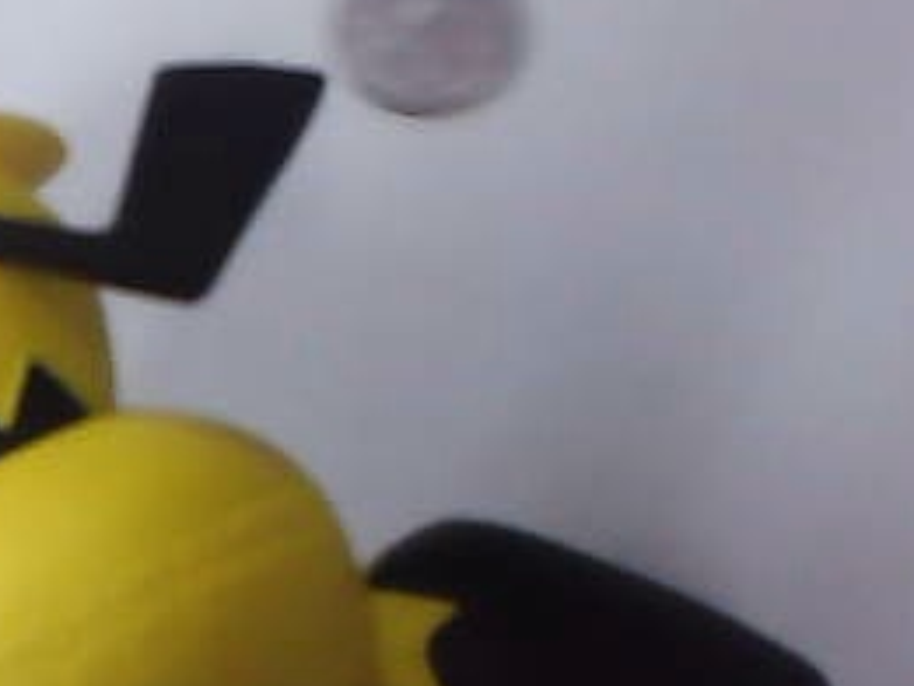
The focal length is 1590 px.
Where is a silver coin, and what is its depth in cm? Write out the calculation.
Pixel: (425, 19)
Edge pixels: (337, 29), (523, 29)
Span in pixels = 523 − 337 = 186 px
Real span ≈ 1.9 cm
Distance from the camera = focal length × real span ÷ span in pixels = 1590 × 1.9 ÷ 186 = 16.2 cm
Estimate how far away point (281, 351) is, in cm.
15.4
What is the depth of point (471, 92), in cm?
15.9
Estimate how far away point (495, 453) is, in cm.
14.6
